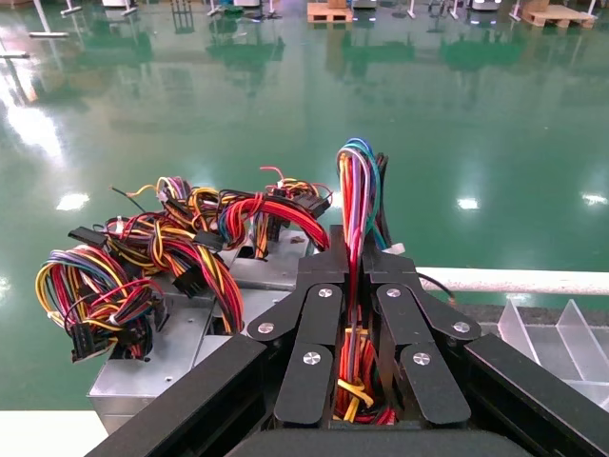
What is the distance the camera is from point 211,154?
274.2 centimetres

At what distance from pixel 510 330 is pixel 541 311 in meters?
0.091

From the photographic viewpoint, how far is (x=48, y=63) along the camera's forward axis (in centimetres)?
418.3

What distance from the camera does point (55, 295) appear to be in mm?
333

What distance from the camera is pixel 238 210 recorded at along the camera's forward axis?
0.333 metres

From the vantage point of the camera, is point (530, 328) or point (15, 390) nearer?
point (530, 328)

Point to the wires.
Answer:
(355, 186)

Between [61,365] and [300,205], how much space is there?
58.32 inches

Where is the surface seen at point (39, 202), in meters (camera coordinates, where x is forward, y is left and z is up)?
(2.300, 1.429, 0.141)

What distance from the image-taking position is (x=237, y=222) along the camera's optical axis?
33.9 cm

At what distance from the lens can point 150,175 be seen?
2.535 meters

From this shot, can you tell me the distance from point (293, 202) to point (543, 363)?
359 millimetres

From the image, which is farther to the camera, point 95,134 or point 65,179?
point 95,134

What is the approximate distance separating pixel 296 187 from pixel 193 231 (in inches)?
5.57

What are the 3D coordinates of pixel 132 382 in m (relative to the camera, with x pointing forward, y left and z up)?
(0.291, 0.119, -0.107)

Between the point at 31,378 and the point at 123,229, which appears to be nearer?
the point at 123,229

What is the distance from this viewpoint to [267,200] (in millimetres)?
351

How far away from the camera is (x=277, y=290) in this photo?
363 millimetres
